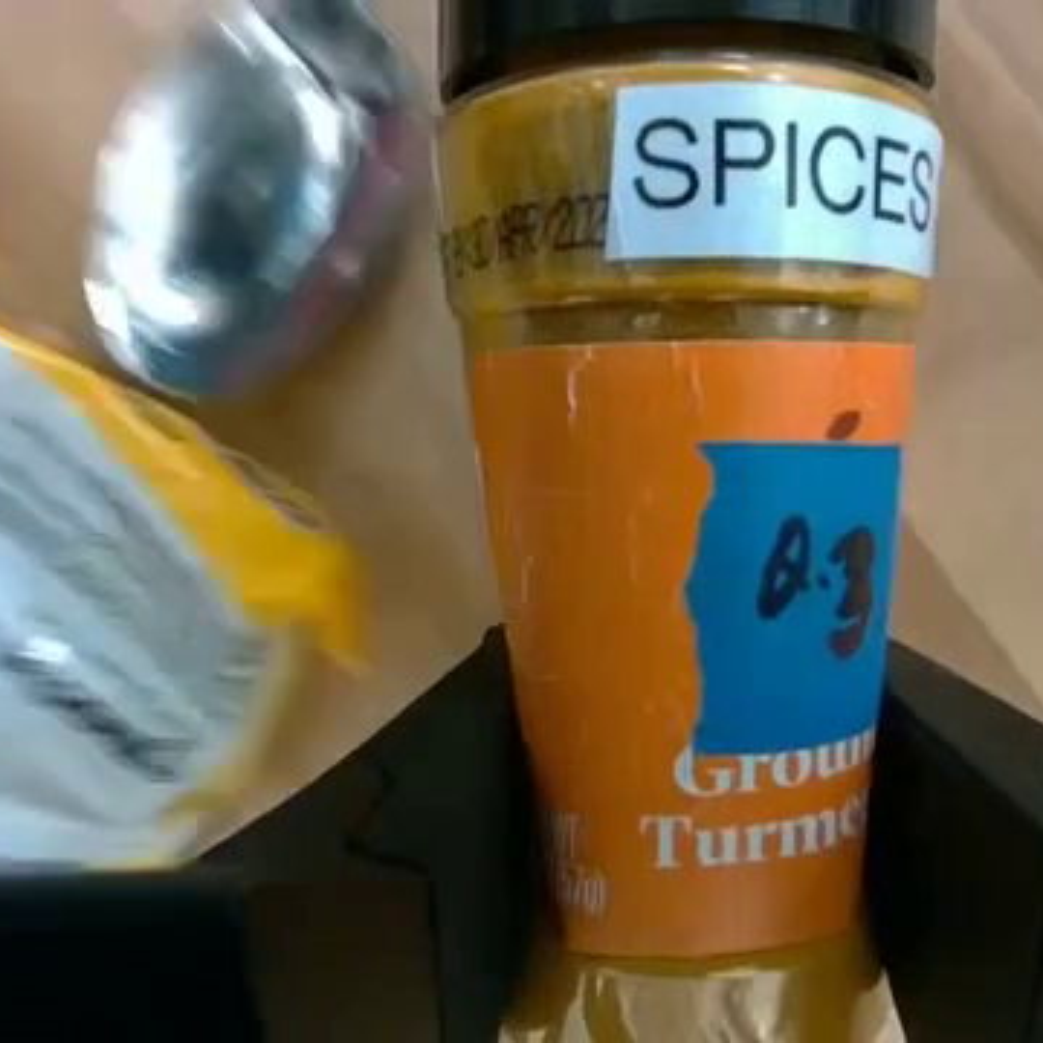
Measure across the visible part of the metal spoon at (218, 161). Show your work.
Actual span ≈ 3.7 cm
Edge pixels: (142, 88), (357, 294)
Span in the image = √((357 - 142)² + (294 - 88)²) = 298 px
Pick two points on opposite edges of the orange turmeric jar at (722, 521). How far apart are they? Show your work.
Actual span ≈ 3.3 cm
Edge pixels: (491, 521), (896, 521)
Span in the image = 896 - 491 = 405 px
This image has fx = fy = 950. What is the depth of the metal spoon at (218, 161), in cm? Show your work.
Depth = focal length · actual span / span in the image = 950 · 3.7 / 298 = 11.8 cm
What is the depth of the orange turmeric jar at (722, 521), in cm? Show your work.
Depth = focal length · actual span / span in the image = 950 · 3.3 / 405 = 7.7 cm
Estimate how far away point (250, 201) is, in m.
0.11
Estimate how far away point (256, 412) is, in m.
0.14
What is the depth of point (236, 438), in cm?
13.8
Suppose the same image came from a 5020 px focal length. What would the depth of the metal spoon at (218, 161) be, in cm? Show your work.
Depth = focal length · actual span / span in the image = 5020 · 3.7 / 298 = 62.3 cm
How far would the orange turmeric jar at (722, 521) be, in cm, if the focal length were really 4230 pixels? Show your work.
Depth = focal length · actual span / span in the image = 4230 · 3.3 / 405 = 34.5 cm
